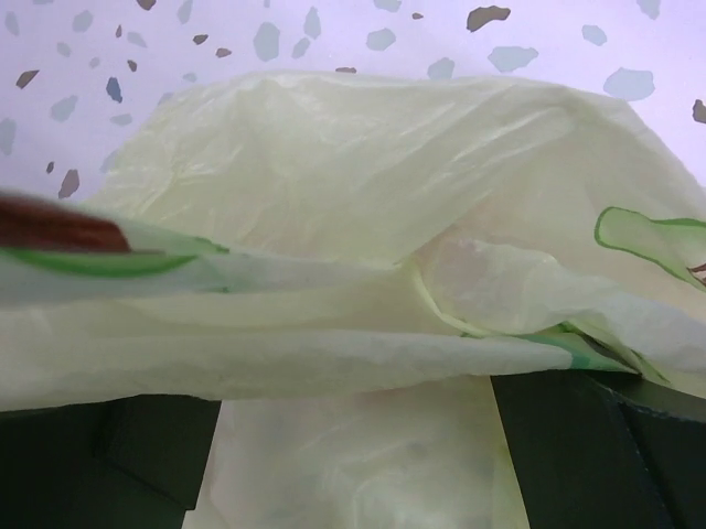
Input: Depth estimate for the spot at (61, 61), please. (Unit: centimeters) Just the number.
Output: 25.5
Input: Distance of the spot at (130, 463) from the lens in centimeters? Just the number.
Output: 8.2
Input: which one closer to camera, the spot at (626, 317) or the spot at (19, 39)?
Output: spot at (626, 317)
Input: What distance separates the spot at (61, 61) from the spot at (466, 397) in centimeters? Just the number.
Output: 29.4
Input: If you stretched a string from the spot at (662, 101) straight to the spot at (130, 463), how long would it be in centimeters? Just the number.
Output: 22.6
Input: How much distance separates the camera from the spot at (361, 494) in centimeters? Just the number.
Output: 17.6
